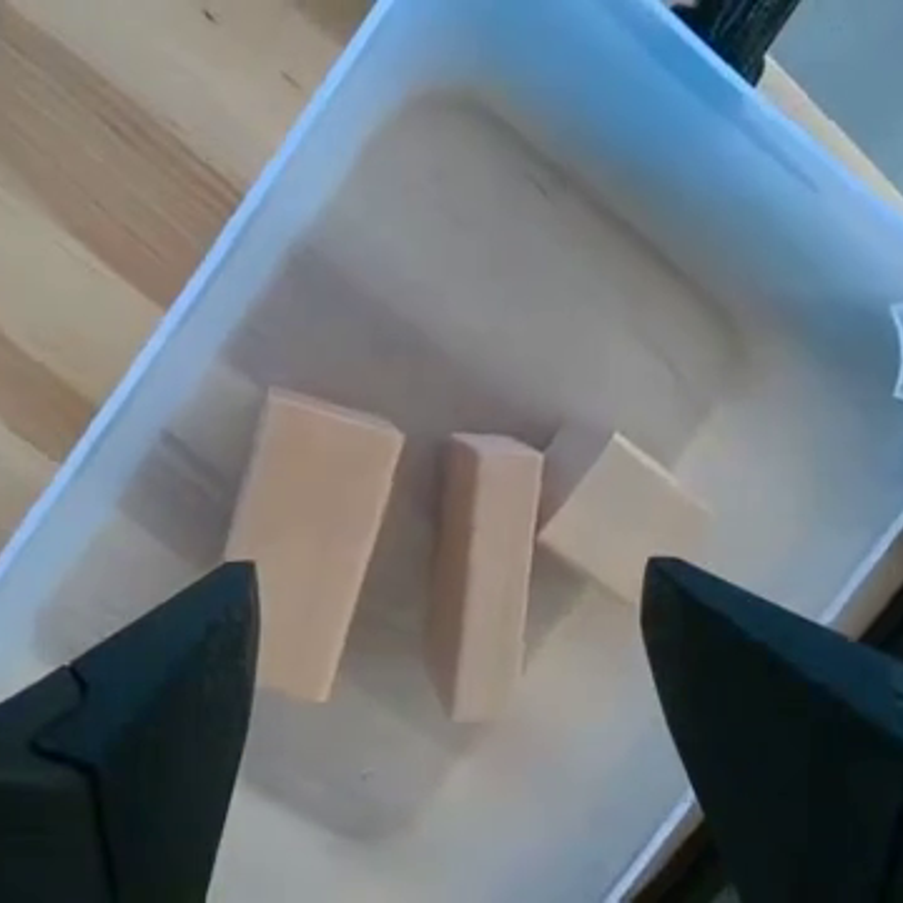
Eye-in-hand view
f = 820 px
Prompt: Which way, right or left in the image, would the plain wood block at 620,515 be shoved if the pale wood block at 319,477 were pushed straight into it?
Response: right

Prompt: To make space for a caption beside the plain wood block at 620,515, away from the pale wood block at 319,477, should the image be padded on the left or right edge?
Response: right

